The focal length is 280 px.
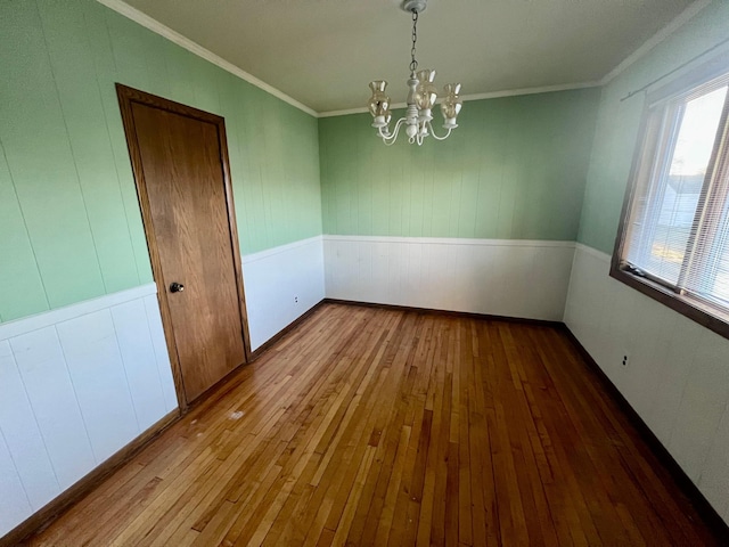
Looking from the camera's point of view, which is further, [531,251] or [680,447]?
[531,251]

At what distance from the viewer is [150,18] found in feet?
5.53

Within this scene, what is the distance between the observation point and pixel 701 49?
5.15 ft

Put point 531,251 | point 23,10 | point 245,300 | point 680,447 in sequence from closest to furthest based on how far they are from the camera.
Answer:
1. point 23,10
2. point 680,447
3. point 245,300
4. point 531,251

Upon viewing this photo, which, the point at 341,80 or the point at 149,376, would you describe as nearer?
the point at 149,376

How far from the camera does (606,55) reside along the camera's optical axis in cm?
221

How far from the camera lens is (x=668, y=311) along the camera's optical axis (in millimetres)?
1690

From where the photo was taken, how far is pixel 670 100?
1832 millimetres

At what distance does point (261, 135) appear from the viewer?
2.72m

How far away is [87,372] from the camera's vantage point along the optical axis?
60.6 inches

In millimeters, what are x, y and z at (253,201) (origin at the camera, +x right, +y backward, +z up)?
(-1043, -2670, 679)

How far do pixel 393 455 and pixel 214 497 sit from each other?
0.99m

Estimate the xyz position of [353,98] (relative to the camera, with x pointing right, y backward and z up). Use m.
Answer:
(-0.12, -3.14, 1.93)

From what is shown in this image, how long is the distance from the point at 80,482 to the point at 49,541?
0.84 feet

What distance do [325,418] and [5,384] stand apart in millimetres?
1604

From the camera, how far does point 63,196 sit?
1396mm

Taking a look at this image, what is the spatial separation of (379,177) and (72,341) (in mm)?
3175

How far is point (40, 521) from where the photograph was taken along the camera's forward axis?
1.37m

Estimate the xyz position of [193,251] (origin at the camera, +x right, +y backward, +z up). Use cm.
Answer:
(-127, -211, 16)

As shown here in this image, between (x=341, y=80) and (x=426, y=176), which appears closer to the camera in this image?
(x=341, y=80)

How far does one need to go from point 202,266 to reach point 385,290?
2395mm

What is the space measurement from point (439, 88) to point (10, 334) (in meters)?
3.52

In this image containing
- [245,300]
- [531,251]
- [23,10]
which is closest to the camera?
[23,10]
